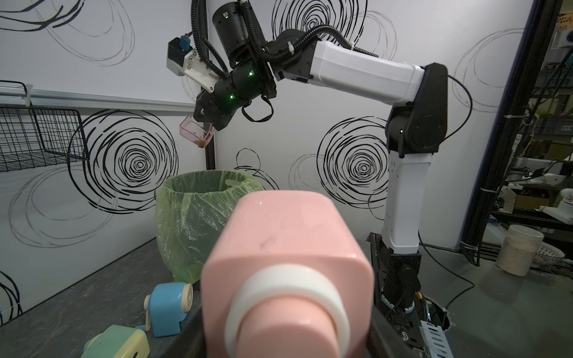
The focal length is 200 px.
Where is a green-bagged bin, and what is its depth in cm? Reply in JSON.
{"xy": [198, 197], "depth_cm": 39.8}
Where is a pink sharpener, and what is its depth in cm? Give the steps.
Pixel: (287, 277)
Endpoints: (202, 274), (373, 274)
Span in pixels = 373 - 202 = 171 px
True span: about 5.6 cm
Depth = focal length * true span / span in pixels = 200 * 5.6 / 171 = 6.5 cm
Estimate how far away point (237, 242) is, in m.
0.069
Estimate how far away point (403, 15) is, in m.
0.589
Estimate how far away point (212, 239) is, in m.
0.393
